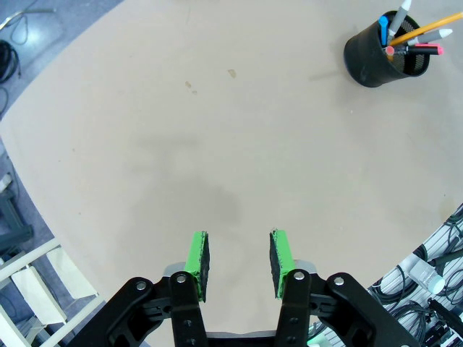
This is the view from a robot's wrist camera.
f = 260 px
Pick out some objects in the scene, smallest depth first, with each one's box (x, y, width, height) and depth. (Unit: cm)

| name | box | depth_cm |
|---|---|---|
| blue pen | [378, 16, 10, 31] | 22.0 |
| pink marker | [385, 46, 10, 10] | 22.8 |
| black mesh pen holder | [344, 11, 86, 76] | 26.9 |
| clear plastic bottle | [408, 254, 37, 40] | 45.1 |
| black cable | [370, 244, 58, 65] | 51.2 |
| black cable | [435, 228, 25, 48] | 51.8 |
| black cable | [308, 322, 19, 18] | 52.8 |
| black cable | [391, 301, 42, 42] | 53.3 |

